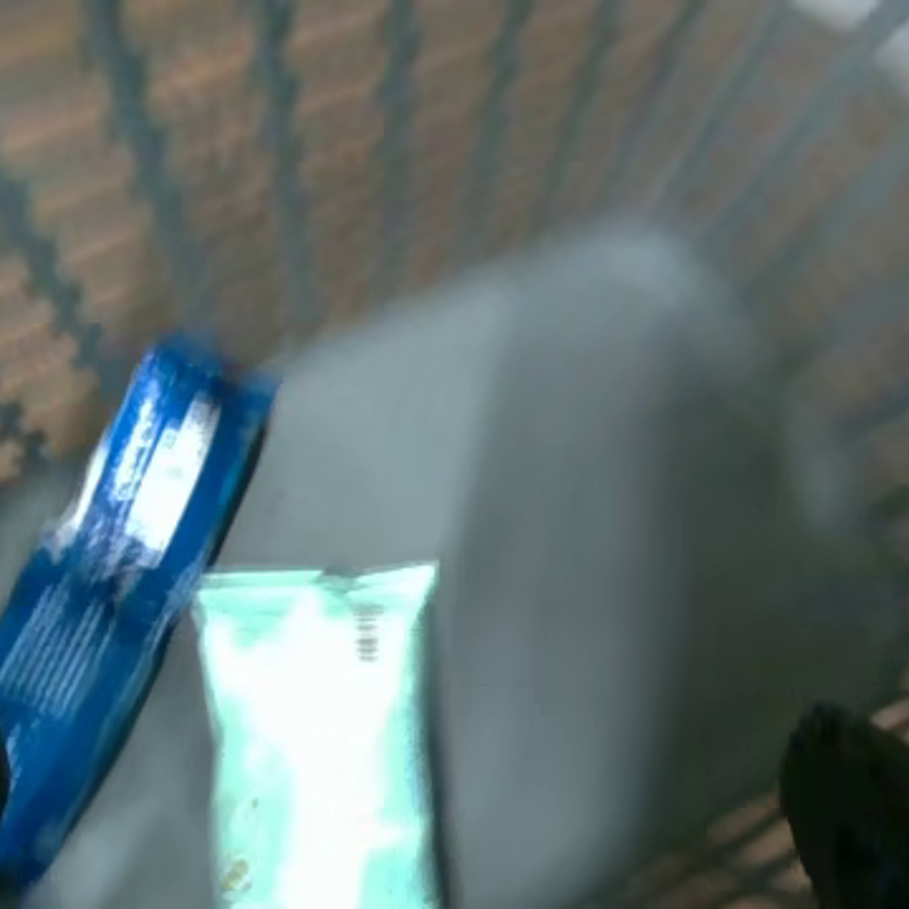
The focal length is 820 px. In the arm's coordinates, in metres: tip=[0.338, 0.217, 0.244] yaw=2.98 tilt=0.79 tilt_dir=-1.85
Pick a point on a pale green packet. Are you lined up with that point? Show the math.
Pale green packet: pixel (309, 632)
Spot straight below the gripper: (321, 739)
Gap right in the picture ≈ -0.005 m
Gap up in the picture ≈ 0.037 m
Picture right, in the arm's axes = (cos(yaw), sin(yaw)) = (cos(2.98), sin(2.98)) = (-0.987, 0.161)
Picture up, in the arm's axes = (-sin(yaw), cos(yaw)) = (-0.161, -0.987)
Move = gap right × picture right + gap up × picture up = -0.005 × (-0.987, 0.161) + 0.037 × (-0.161, -0.987) = (-0.001, -0.037) m
Goal = tip + move = (0.338, 0.217) + (-0.001, -0.037) = (0.337, 0.180) m
Distance to move = √((-0.001)² + (-0.037)²) = 0.037 m
Lined up (within 0.02 m)? 0.037 ≥ 0.02, so no
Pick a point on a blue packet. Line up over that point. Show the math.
Blue packet: pixel (107, 584)
Spot straight below the gripper: (321, 739)
Gap right in the picture ≈ -0.077 m
Gap up in the picture ≈ 0.052 m
Picture right, in the arm's axes = (cos(yaw), sin(yaw)) = (cos(2.98), sin(2.98)) = (-0.987, 0.161)
Picture up, in the arm's axes = (-sin(yaw), cos(yaw)) = (-0.161, -0.987)
Move = gap right × picture right + gap up × picture up = -0.077 × (-0.987, 0.161) + 0.052 × (-0.161, -0.987) = (0.068, -0.064) m
Goal = tip + move = (0.338, 0.217) + (0.068, -0.064) = (0.406, 0.153) m
Distance to move = √(0.068² + (-0.064)²) = 0.093 m
Already lined up (within 0.02 m)? 0.093 ≥ 0.02, so no
